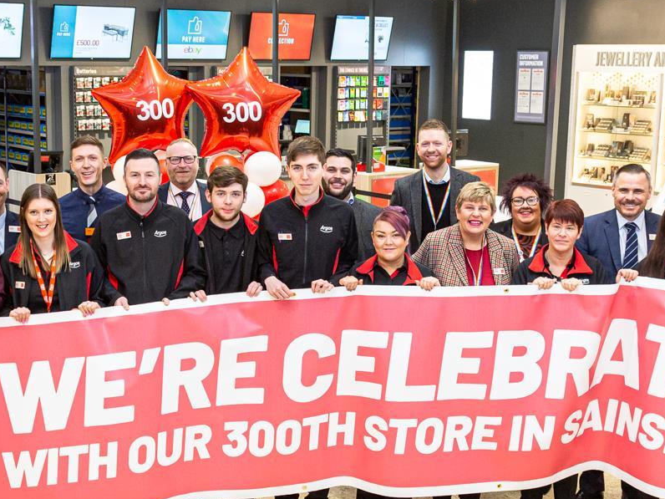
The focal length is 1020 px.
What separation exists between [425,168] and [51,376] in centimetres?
256

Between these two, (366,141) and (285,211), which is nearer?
(285,211)

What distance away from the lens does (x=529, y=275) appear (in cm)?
482

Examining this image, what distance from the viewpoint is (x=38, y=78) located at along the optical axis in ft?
40.7

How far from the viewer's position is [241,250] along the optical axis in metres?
4.86

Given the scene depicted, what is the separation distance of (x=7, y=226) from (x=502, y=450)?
2.67 meters

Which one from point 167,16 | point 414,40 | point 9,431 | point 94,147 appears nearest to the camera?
point 9,431

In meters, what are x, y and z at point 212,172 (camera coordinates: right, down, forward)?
(-0.59, -0.37, 4.96)

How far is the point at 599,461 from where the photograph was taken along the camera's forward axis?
16.1 feet

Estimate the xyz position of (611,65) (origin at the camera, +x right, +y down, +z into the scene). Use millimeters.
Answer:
(3833, -2548, 14649)

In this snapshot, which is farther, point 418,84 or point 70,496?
point 418,84

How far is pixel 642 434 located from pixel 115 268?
99.2 inches

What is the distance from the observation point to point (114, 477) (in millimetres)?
4399

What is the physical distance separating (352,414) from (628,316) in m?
1.31

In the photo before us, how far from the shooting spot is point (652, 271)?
4.85 meters

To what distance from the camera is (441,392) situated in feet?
15.4

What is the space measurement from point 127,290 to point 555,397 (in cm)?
202

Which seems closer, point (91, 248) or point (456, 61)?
point (91, 248)

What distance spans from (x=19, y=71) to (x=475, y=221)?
966 cm

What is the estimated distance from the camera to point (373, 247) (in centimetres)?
522

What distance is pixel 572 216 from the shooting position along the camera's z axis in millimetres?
4697

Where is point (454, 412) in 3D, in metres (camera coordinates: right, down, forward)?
(0.54, 0.73, 4.70)

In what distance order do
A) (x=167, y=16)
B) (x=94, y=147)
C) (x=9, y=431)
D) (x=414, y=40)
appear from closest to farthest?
1. (x=9, y=431)
2. (x=94, y=147)
3. (x=167, y=16)
4. (x=414, y=40)
